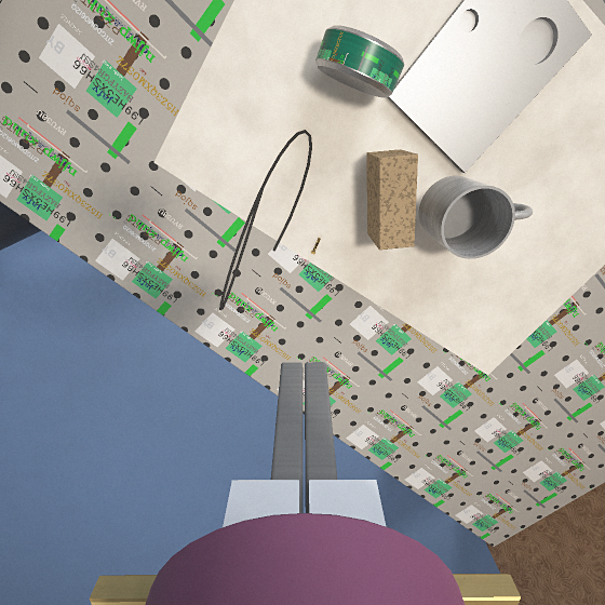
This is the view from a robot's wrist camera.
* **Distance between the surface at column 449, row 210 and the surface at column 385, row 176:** 5 inches
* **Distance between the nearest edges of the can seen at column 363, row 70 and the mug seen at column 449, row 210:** 5 inches
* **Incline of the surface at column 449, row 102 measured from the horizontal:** 0 degrees
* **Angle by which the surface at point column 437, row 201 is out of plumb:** 0 degrees
